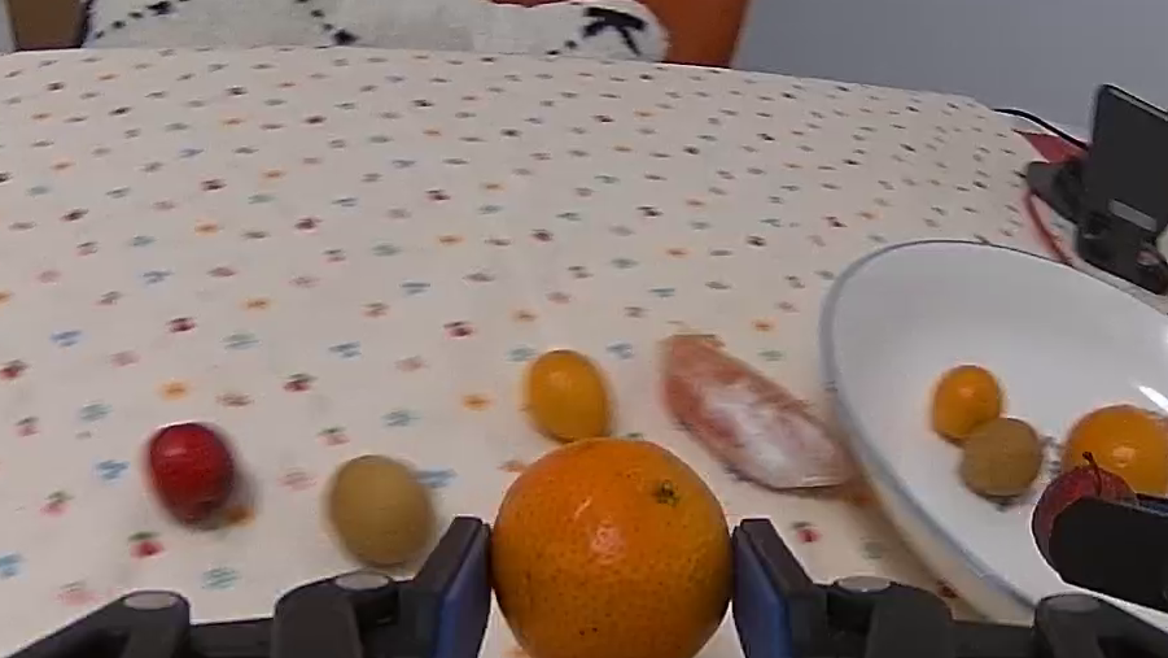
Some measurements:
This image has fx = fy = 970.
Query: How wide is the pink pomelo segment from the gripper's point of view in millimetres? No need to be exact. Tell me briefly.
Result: I'd put it at 29 millimeters.
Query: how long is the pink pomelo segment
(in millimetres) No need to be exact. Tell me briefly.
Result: It's 69 millimeters long.
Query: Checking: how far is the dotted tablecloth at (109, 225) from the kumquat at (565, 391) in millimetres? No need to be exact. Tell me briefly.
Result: I get 180 millimeters.
